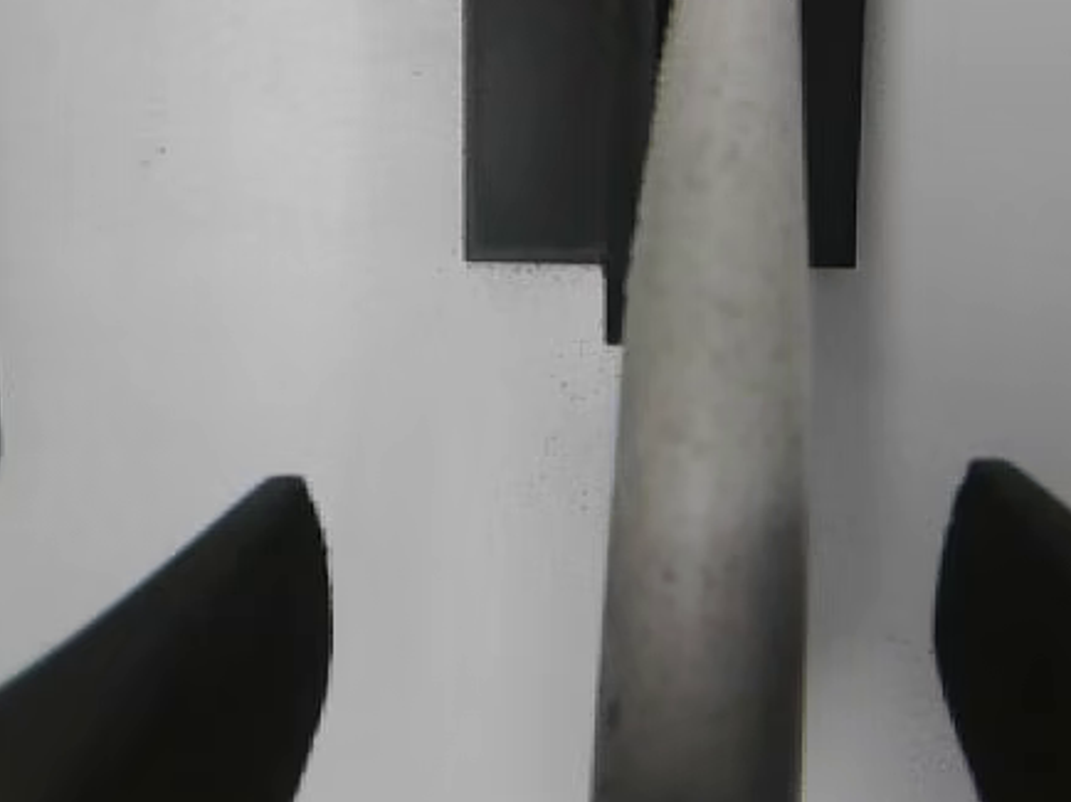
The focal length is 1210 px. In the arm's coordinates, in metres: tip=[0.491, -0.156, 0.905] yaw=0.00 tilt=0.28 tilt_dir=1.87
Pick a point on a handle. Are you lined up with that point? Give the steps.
Handle: at (711, 381)
Where the gripper would land: (642, 566)
Offset right in the image ≈ 0.007 m
Offset up in the image ≈ 0.023 m
Image right, in the arm's axes = (cos(yaw), sin(yaw)) = (cos(0.00), sin(0.00)) = (1.000, 0.000)
Image up, in the arm's axes = (-sin(yaw), cos(yaw)) = (0.000, 1.000)
Move = offset right * image right + offset up * image up = 0.007 * (1.000, 0.000) + 0.023 * (0.000, 1.000) = (0.007, 0.023) m
Target = tip + move = (0.491, -0.156) + (0.007, 0.023) = (0.498, -0.133) m
Distance to move = sqrt(0.007^2 + 0.023^2) = 0.024 m
Lined up (within 0.02 m)? 0.024 >= 0.02, so no
